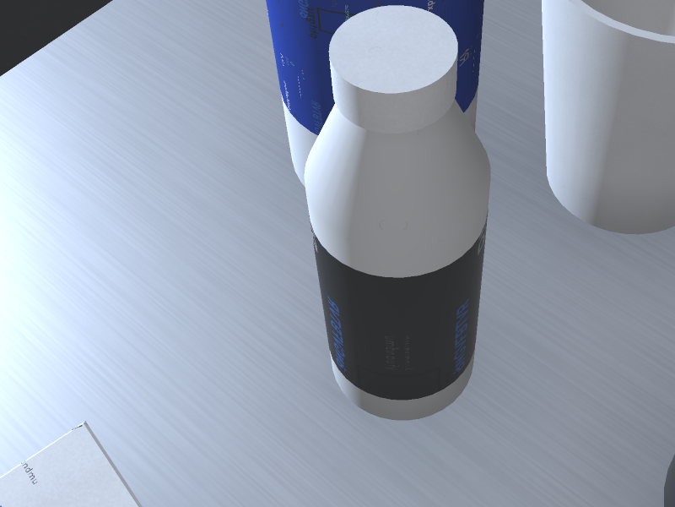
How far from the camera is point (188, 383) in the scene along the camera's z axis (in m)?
0.334

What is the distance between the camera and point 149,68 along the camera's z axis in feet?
1.418

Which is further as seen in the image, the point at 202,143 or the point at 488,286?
the point at 202,143

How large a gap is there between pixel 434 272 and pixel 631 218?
5.07 inches

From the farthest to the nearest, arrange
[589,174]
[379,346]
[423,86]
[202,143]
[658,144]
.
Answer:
1. [202,143]
2. [589,174]
3. [658,144]
4. [379,346]
5. [423,86]

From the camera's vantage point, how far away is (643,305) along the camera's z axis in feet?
1.114

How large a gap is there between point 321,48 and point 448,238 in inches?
3.79

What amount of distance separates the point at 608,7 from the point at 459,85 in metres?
0.070

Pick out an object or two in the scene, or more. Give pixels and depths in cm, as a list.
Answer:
- bottle (398, 215): 23.5 cm

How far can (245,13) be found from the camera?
17.72 inches

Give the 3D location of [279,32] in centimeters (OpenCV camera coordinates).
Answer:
(-2.0, -7.5, 32.0)

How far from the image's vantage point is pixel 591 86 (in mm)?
300

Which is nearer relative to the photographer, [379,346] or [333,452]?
[379,346]

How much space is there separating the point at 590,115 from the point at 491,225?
6.8 cm

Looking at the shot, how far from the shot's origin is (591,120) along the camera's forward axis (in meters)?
0.313

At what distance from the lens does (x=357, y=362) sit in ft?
0.973

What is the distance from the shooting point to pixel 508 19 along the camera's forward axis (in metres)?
0.435

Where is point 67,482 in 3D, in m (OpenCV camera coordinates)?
(-0.069, 0.059, 0.242)
